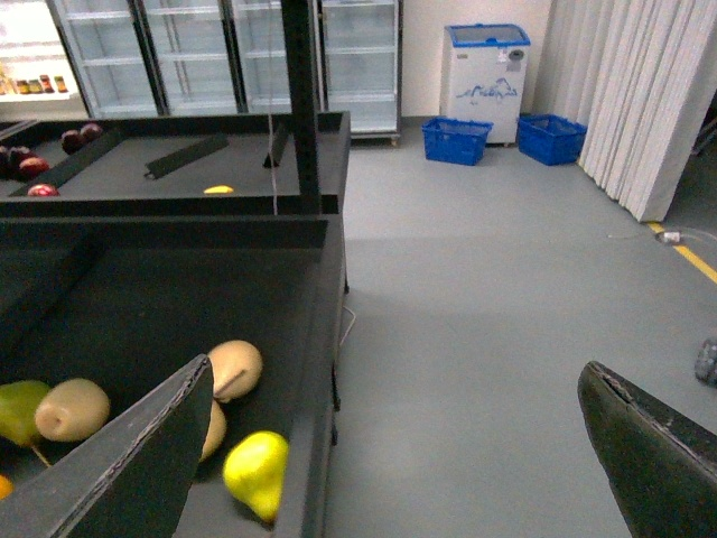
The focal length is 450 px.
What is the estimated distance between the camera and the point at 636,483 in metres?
0.081

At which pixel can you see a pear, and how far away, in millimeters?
(255, 472), 451 millimeters

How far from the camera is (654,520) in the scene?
0.078 meters

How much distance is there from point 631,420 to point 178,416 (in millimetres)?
83

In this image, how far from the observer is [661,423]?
76 millimetres

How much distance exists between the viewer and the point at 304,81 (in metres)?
0.807

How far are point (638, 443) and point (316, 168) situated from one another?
2.737ft

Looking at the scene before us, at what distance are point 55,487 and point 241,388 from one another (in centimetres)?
53.8

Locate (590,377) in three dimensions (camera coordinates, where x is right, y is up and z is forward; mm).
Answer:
(50, -22, 95)

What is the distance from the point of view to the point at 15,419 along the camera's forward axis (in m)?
0.520

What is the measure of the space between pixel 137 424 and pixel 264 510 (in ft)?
1.404

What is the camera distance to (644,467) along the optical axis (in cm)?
7.9

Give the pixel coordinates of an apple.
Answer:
(236, 368)

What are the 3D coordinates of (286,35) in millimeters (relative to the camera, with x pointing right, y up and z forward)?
(-127, 419, 777)

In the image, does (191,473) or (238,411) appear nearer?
(191,473)

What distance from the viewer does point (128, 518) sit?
6.9 cm

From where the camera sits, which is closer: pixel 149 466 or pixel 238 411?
pixel 149 466

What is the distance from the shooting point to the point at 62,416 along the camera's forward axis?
0.514 m
